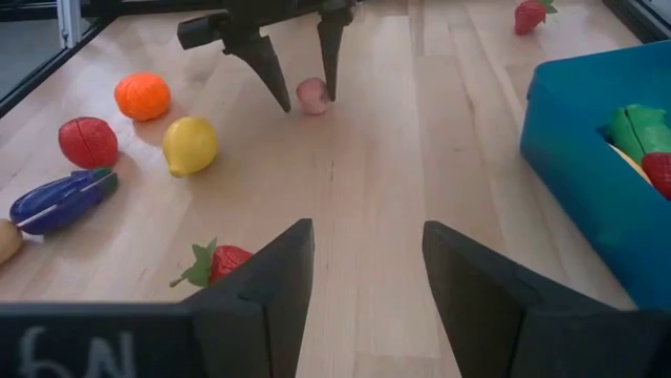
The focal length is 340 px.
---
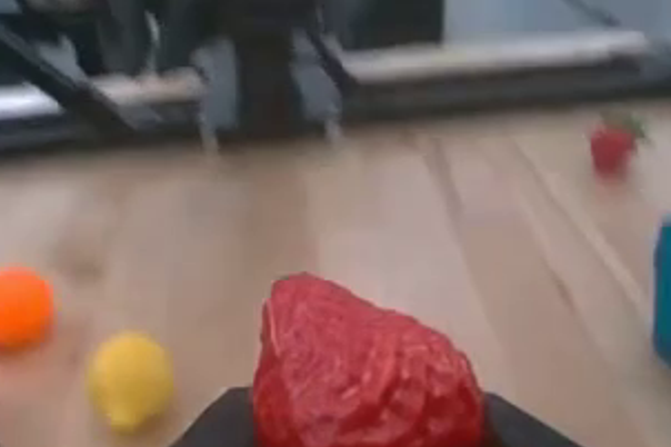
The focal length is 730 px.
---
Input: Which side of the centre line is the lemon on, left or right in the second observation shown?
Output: left
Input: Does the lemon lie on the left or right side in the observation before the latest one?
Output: left
